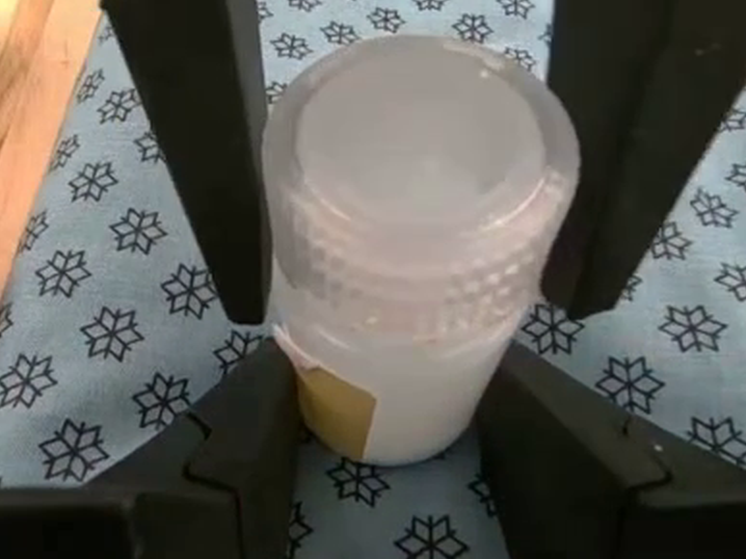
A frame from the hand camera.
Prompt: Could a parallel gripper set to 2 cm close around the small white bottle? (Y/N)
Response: N

